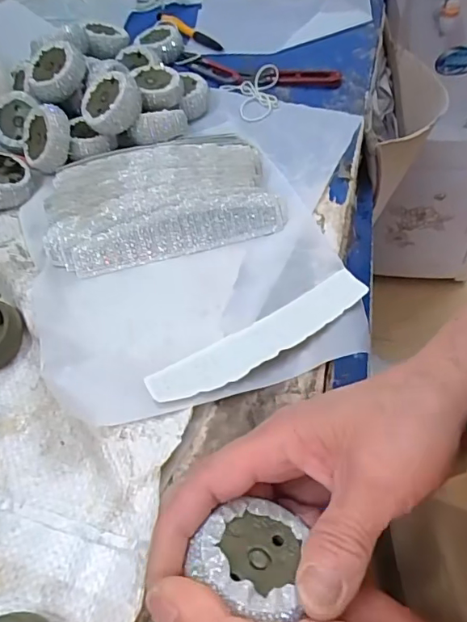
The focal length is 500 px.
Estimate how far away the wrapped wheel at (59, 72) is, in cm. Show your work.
Endpoints: (56, 41), (56, 104)
Actual size ≈ 5.7 cm
Apparent size = 104 − 41 = 63 px
Depth = focal length × actual size ÷ apparent size = 500 × 5.7 ÷ 63 = 45.2 cm
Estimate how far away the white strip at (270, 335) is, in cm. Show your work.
Endpoints: (154, 400), (363, 283)
Actual size ≈ 15.8 cm
Apparent size = √((363 − 154)² + (400 − 283)²) = 240 px
Depth = focal length × actual size ÷ apparent size = 500 × 15.8 ÷ 240 = 32.9 cm
